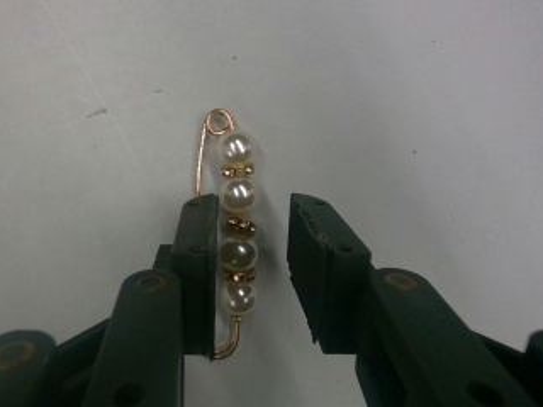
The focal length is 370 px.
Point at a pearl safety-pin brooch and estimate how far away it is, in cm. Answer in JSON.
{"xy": [240, 250], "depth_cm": 9.2}
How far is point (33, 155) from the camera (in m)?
0.107
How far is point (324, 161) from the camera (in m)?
0.116
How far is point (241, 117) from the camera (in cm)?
11.2
